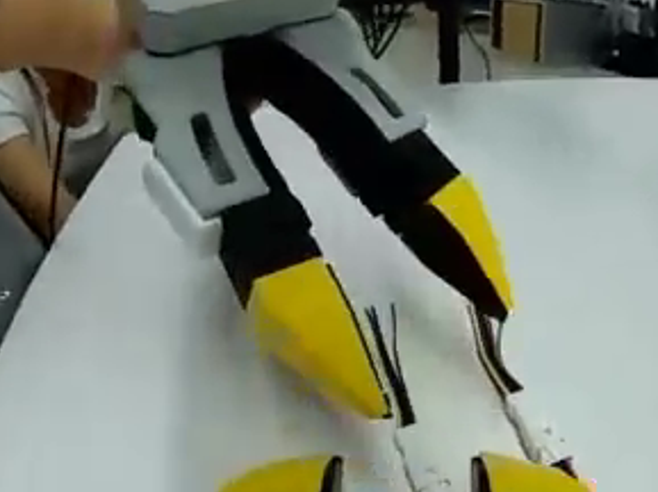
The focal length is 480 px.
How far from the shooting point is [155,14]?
0.122 meters

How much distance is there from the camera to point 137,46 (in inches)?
5.51

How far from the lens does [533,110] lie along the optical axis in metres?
0.482

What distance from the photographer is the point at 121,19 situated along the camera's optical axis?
14.2cm

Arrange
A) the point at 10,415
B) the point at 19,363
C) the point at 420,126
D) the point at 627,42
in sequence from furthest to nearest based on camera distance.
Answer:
the point at 627,42 → the point at 19,363 → the point at 10,415 → the point at 420,126

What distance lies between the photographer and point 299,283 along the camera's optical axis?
129 mm

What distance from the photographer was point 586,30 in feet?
12.638

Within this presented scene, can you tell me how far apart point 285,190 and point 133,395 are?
0.396ft

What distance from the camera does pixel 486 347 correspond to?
193 mm

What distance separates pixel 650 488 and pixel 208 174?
0.177m

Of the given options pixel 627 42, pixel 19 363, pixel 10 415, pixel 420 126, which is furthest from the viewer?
pixel 627 42

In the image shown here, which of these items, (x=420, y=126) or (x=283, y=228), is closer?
(x=283, y=228)

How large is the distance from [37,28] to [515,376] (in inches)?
9.50

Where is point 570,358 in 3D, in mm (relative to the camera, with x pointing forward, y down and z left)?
(180, 48, -101)

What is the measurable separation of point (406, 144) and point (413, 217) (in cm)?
2.4

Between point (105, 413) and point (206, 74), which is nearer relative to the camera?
point (206, 74)

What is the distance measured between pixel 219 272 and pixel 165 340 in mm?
59

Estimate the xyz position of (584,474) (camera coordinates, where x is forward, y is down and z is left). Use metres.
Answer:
(0.133, 0.079, -0.084)

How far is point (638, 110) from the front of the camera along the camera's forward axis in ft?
1.589

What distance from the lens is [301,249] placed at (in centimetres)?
13.3

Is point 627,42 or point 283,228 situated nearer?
point 283,228

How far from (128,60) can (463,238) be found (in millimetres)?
126

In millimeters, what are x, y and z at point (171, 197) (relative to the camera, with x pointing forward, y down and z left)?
(136, -14, 47)
